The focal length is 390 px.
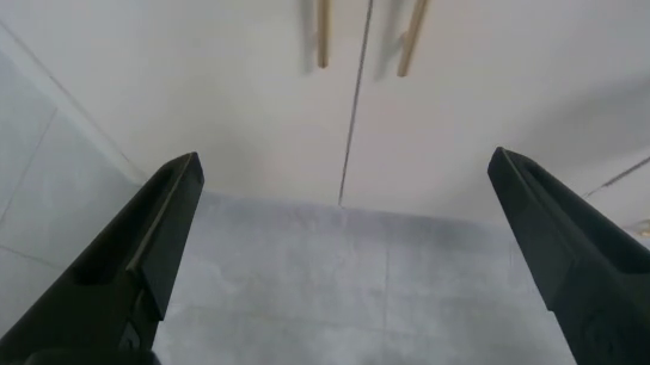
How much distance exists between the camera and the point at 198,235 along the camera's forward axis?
897 millimetres

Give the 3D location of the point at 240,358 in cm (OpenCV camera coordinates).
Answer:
(-17.7, 37.0, 79.9)

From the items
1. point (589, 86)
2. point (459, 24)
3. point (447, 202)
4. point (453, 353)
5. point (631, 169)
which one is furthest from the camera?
point (453, 353)

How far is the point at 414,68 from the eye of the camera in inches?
16.45

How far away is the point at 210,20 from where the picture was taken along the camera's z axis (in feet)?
1.263

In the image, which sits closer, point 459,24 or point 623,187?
point 459,24

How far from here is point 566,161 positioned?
1.783 feet

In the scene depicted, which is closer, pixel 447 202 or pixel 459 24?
pixel 459 24

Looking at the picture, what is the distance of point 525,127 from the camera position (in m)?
0.486

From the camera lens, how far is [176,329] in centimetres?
81.3

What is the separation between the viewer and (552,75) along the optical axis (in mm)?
401

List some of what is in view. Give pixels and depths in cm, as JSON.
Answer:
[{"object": "grey floor", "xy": [332, 296], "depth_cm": 85.4}]

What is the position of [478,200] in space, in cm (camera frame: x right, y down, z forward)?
(27.7, 3.4, 69.9)

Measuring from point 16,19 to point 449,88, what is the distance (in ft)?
1.604

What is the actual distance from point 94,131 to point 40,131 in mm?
88

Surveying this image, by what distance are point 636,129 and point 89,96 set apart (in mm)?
712

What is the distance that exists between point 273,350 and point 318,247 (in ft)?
0.790

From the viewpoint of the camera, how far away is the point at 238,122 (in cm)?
55.2
